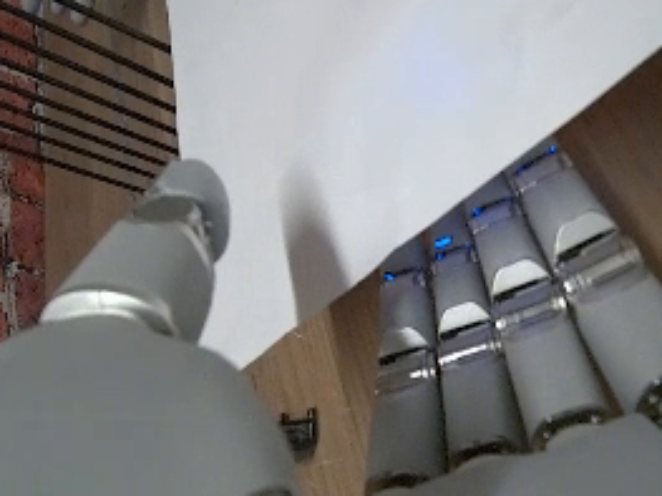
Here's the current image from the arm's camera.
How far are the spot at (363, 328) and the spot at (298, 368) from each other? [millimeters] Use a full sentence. A string stretched from the spot at (363, 328) to the spot at (298, 368) would measure 54 millimeters.
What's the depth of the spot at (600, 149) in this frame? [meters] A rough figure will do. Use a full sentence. The spot at (600, 149) sits 0.19 meters from the camera.
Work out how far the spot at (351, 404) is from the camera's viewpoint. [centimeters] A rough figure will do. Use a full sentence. From where the picture was taken, the spot at (351, 404) is about 26 centimeters away.
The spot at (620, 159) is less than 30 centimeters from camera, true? Yep
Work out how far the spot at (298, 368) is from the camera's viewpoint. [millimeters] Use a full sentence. The distance between the lens and the spot at (298, 368) is 297 millimeters.
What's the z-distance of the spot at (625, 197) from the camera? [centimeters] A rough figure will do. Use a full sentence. The camera is separated from the spot at (625, 197) by 18 centimeters.
